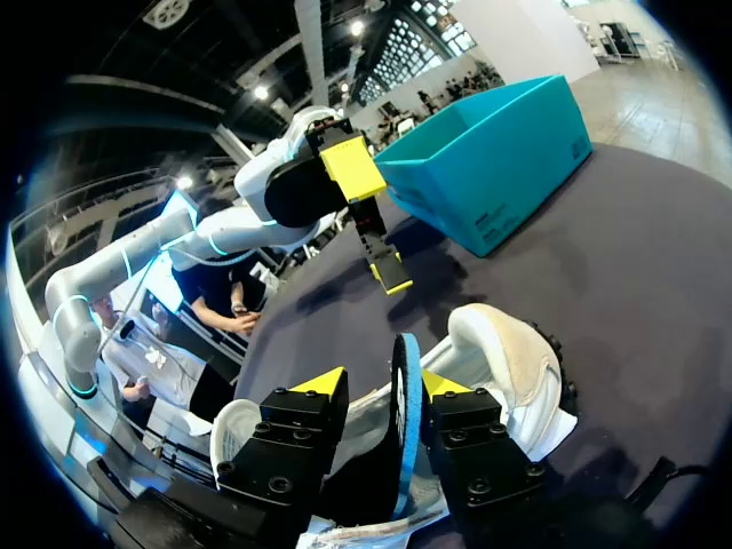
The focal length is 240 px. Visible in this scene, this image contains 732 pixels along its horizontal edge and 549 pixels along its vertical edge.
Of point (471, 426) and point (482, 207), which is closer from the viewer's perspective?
point (471, 426)

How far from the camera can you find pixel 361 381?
10.79 inches

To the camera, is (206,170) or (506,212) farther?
(206,170)

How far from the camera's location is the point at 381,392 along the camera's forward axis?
0.136 m

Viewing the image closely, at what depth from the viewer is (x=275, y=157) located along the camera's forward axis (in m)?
0.299

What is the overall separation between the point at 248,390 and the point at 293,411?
1.781 feet

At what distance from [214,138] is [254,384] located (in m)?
6.910

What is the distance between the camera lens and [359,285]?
1.468ft

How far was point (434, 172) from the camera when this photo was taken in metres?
0.217

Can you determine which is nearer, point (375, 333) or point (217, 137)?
point (375, 333)

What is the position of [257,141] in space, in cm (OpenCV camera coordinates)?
(-361.9, -408.1, 546.9)

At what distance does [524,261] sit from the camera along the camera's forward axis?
231 millimetres

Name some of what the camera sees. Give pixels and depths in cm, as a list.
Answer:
- blue insole [405,430]: 7.2 cm

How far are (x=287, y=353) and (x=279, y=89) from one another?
23.973ft

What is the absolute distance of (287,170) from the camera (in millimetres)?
197

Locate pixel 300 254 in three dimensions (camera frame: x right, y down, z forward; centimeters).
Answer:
(-120.4, -39.4, 338.7)

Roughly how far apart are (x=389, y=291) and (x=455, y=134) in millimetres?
542

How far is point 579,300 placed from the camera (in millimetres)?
159
